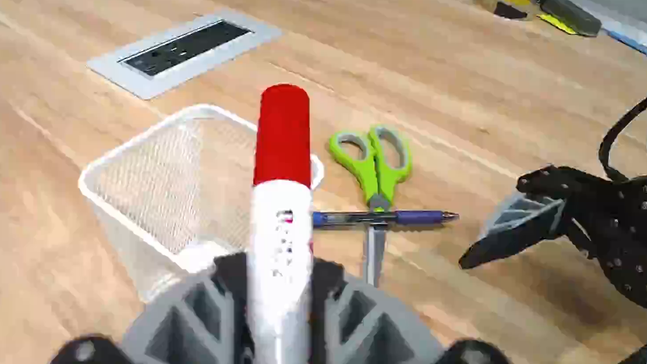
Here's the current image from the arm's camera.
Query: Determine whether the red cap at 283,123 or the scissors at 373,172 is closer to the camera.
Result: red cap
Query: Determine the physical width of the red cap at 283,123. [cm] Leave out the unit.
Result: 1.6
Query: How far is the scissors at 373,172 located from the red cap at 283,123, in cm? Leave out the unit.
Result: 26.7
